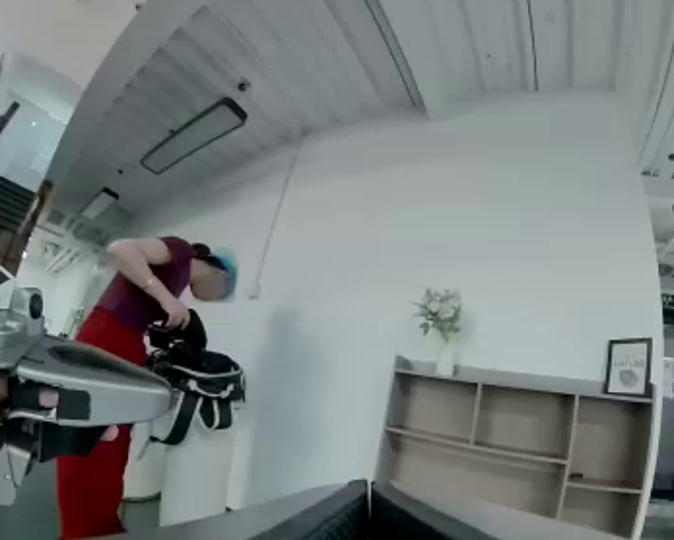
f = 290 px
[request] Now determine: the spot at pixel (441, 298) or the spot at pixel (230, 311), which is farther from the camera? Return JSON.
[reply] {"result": "spot at pixel (230, 311)"}
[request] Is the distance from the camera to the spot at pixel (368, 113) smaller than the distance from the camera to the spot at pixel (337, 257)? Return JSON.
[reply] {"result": false}
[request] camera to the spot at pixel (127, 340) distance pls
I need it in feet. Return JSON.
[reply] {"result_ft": 3.0}
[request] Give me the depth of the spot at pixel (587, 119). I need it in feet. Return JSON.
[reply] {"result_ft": 3.9}
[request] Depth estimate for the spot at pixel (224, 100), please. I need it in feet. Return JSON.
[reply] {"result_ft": 5.5}
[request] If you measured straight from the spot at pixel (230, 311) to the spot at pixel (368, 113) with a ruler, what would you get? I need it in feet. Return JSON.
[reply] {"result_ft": 5.4}
